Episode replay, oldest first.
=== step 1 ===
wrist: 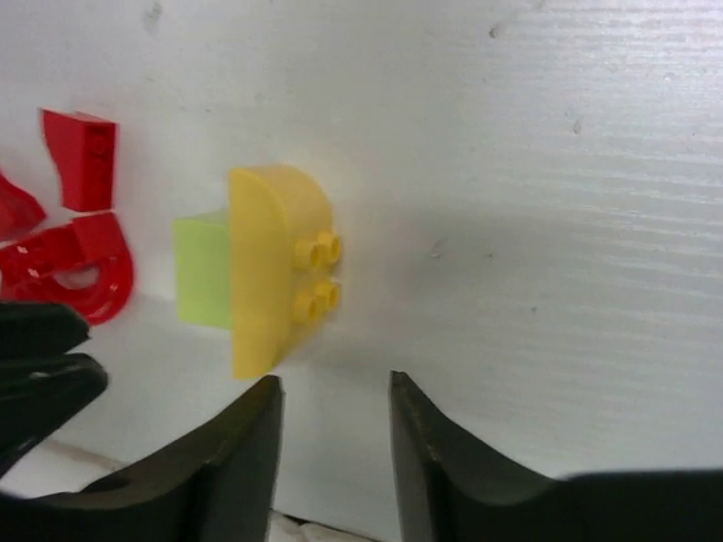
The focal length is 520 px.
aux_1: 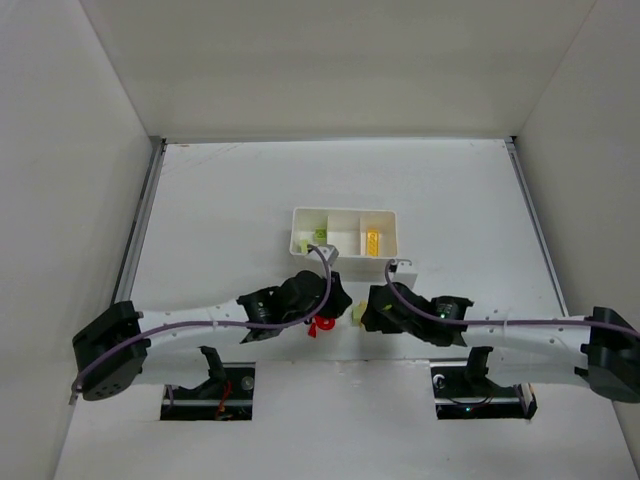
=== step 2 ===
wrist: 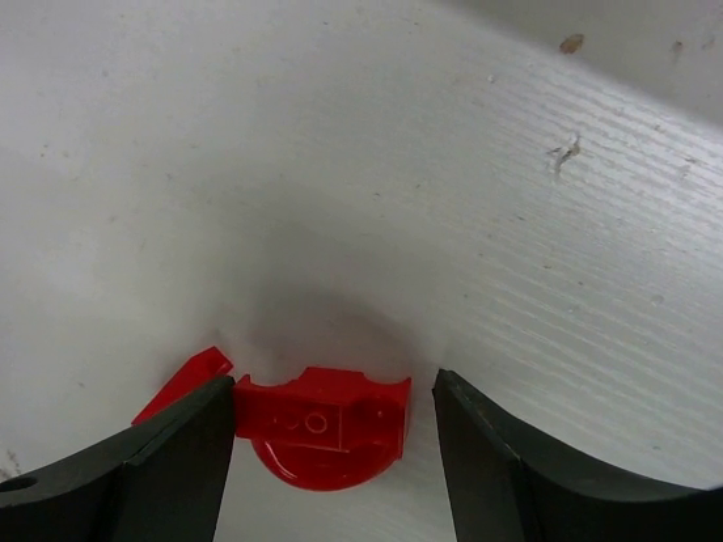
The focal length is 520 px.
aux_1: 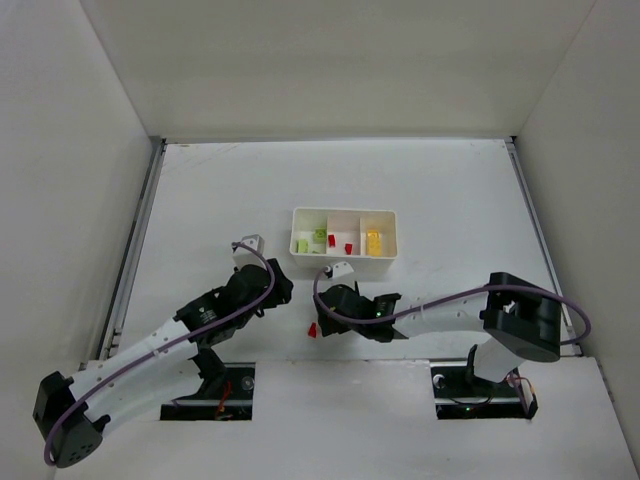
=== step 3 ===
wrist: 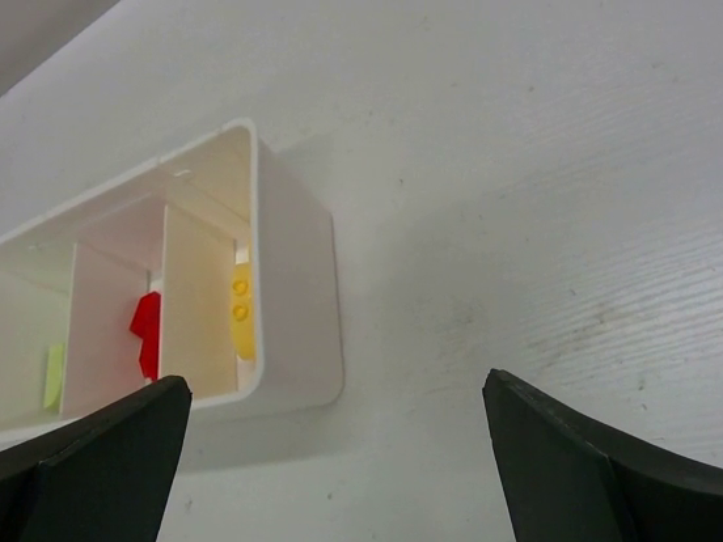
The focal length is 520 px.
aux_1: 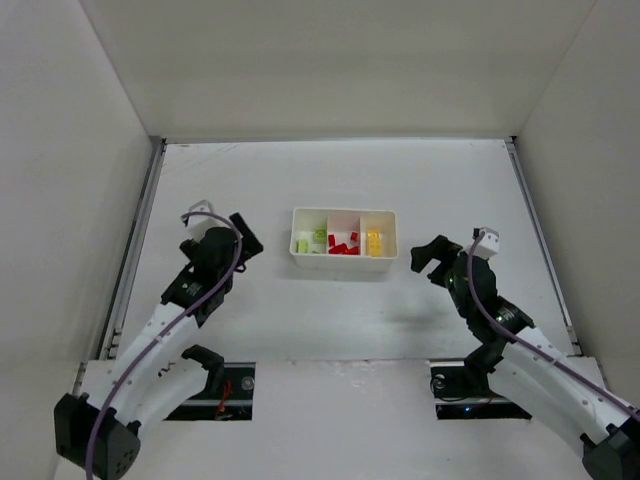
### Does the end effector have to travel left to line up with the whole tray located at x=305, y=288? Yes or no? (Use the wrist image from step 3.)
Yes

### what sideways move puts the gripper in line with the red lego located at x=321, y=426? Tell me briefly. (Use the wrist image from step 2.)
3 mm left to line up with the red lego located at x=321, y=426.

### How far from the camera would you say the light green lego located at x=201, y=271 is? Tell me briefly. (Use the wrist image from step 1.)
The depth is 153 mm.

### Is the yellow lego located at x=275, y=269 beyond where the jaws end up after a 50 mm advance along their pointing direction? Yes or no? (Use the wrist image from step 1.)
No

